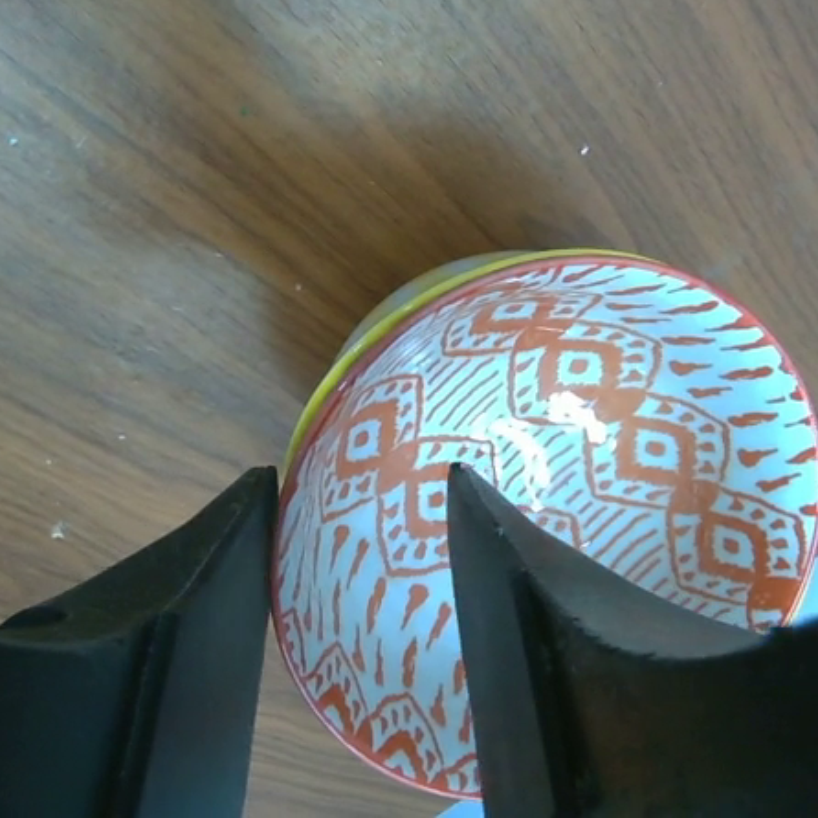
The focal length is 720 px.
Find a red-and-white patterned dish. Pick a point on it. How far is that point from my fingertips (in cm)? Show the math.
Where the fingertips would meet: at (359, 476), depth ~ 14.9 cm
Red-and-white patterned dish: at (622, 400), depth ~ 17.9 cm
Forward = object depth - fingertip depth = 17.9 - 14.9 = 3.0 cm
Right of the fingertips ~ 6.5 cm
Down from the fingertips ~ -1.5 cm
Straight-line distance = sqrt(forward**2 + right**2 + down**2) = sqrt(3.0**2 + 6.5**2 + (-1.5)**2) = 7.3 cm
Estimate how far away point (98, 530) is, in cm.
23.1
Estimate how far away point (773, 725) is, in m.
0.034
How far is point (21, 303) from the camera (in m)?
0.184
